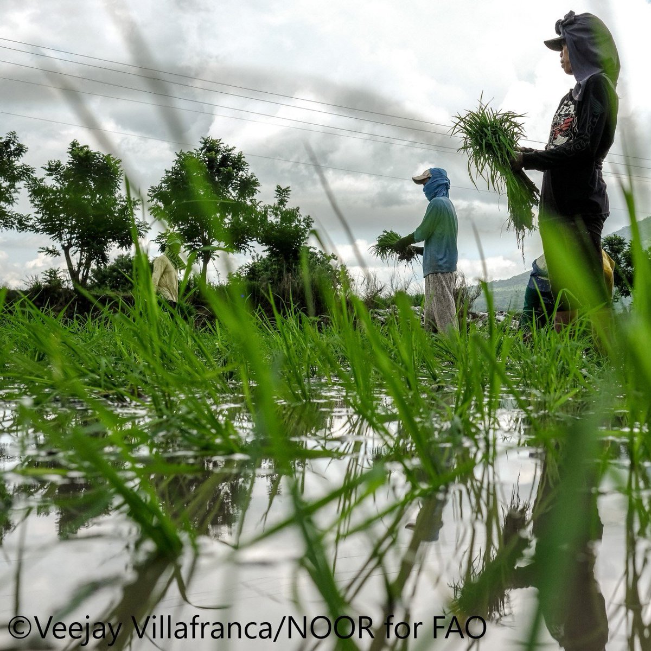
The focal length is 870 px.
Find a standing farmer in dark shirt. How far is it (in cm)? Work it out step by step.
Position in the image: (577, 162)
Edges: (567, 318), (585, 13)
Apparent size = √((585 − 567)² + (318 − 13)²) = 306 px
Actual size ≈ 146.1 cm
Depth = focal length × actual size ÷ apparent size = 870 × 146.1 ÷ 306 = 415.4 cm
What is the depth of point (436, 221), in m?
6.174
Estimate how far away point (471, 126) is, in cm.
479.9
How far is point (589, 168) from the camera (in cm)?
416.8
